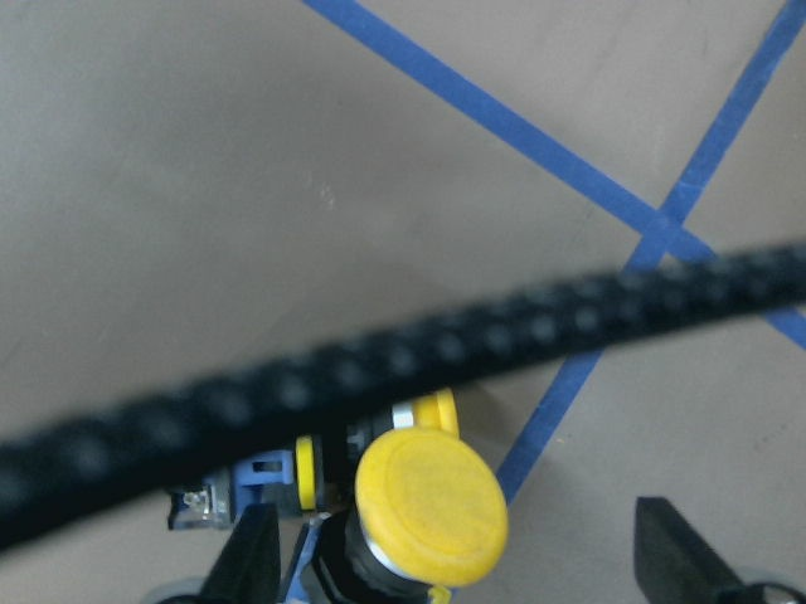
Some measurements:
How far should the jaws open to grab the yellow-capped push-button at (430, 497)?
3.8 centimeters
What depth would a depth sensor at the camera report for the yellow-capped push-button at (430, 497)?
13.3 centimeters
